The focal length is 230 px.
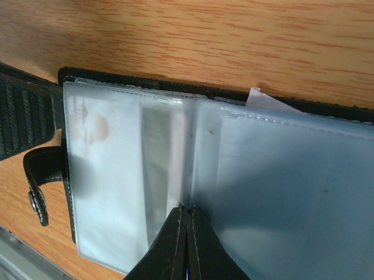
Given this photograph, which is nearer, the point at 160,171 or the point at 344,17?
the point at 344,17

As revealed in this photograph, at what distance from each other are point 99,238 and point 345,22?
13.2 cm

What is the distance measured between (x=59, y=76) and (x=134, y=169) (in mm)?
62

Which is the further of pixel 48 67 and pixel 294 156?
pixel 48 67

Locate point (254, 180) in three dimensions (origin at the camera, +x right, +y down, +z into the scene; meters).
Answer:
(0.022, 0.013, 0.073)

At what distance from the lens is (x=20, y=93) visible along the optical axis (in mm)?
62

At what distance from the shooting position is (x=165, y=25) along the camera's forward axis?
3.24 inches

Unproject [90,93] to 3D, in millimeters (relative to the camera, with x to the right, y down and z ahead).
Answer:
(-39, -18, 94)

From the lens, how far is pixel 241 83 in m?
0.076

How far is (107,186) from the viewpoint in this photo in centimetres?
10.3

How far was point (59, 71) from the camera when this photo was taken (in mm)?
112

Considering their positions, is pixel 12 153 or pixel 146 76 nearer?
pixel 12 153

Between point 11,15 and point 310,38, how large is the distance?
14.0cm

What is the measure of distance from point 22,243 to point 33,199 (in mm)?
164

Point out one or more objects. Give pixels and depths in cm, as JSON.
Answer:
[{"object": "pale card", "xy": [99, 146], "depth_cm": 9.9}]

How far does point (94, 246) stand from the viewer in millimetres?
120

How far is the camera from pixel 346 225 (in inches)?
2.56

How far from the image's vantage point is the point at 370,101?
6.2 centimetres
